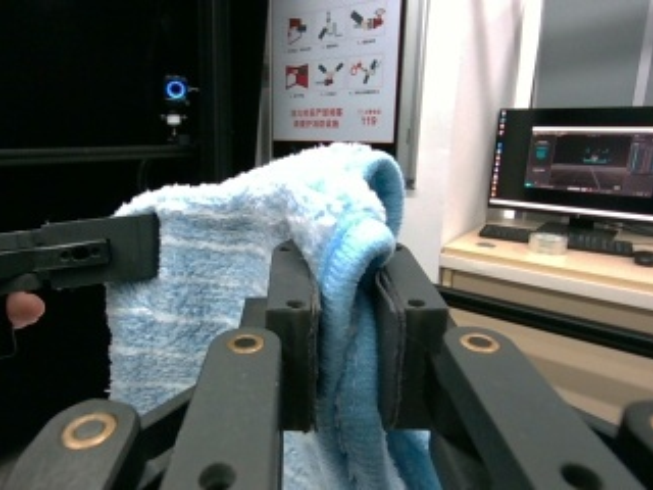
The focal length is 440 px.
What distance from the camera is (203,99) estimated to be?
1393 millimetres

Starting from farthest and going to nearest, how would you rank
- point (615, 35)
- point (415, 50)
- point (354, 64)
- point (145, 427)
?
point (615, 35) → point (354, 64) → point (415, 50) → point (145, 427)

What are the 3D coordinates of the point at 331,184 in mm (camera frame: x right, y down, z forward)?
(1, -13, 99)

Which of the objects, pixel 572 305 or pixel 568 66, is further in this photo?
pixel 568 66

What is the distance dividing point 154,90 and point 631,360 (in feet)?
5.111

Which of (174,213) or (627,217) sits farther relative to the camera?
(627,217)

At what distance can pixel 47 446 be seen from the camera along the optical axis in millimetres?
49

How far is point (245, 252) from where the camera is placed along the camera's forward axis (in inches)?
5.68

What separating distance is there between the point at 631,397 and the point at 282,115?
135.4cm

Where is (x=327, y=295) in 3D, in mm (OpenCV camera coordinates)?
(0, 10, 90)

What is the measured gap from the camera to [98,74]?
1215 millimetres

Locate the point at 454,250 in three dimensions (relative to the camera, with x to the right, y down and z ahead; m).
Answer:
(0.388, 0.016, 1.385)

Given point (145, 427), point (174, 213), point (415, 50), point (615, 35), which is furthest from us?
point (615, 35)

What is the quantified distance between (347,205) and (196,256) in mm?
83

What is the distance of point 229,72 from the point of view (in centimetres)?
136.9

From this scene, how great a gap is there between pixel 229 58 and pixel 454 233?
2.965 ft

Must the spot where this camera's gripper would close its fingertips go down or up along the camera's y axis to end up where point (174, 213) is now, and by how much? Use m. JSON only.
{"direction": "up", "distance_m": 0.020}

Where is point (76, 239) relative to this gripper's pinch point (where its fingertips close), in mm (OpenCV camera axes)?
(-91, -10, 40)

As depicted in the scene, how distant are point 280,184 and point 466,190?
1460 millimetres

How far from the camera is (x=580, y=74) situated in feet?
5.452

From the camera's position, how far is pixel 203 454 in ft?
0.151

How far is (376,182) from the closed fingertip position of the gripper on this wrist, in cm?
2.8

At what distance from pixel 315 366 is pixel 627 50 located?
1.939 metres

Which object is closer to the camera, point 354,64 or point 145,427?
point 145,427

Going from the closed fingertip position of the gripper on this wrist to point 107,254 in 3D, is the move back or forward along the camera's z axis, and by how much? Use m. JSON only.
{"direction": "forward", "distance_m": 0.042}

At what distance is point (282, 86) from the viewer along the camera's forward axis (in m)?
1.577

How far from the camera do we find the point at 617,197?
4.812 feet
